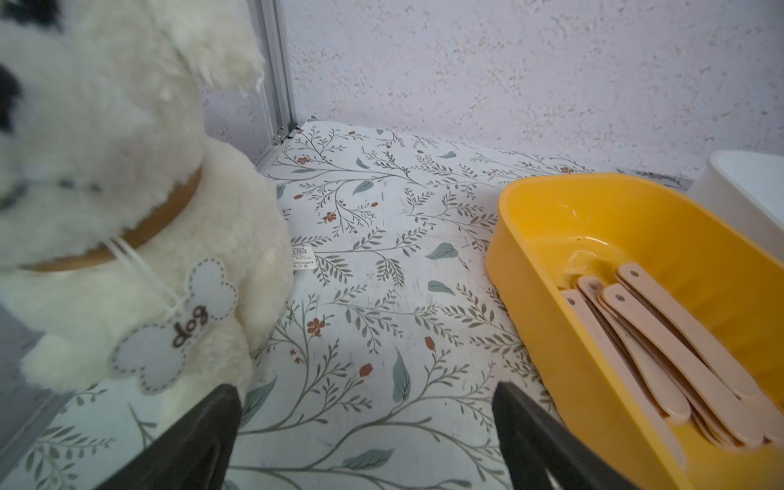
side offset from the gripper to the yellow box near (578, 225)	19cm right
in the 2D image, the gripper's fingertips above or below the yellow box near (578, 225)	below
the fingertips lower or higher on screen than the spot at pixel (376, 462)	higher
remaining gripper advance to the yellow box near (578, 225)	17cm
